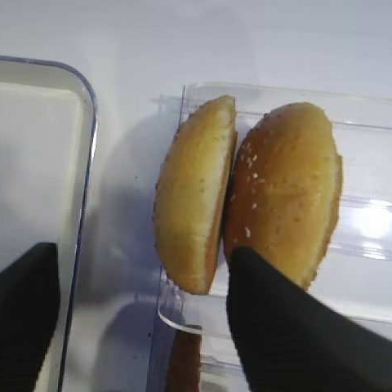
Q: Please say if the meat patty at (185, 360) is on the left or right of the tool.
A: Right.
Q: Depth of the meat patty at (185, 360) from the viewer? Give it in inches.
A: 7.2 inches.
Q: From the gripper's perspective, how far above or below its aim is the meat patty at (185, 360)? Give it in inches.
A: Down: 2.9 inches.
